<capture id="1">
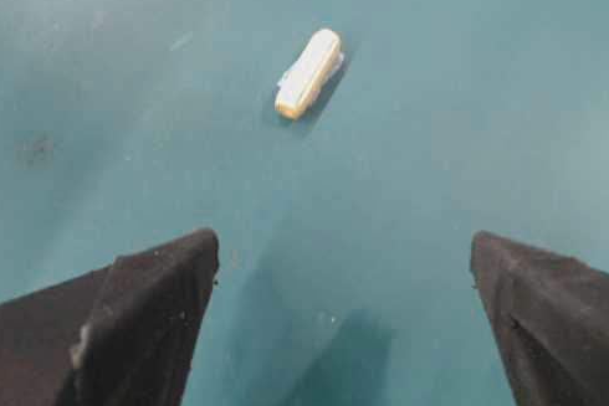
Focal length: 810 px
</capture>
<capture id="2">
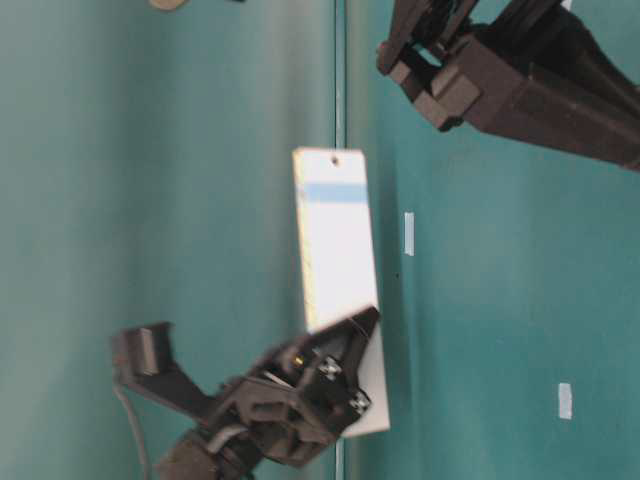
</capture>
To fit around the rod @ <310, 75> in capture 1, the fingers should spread 1.0 centimetres.
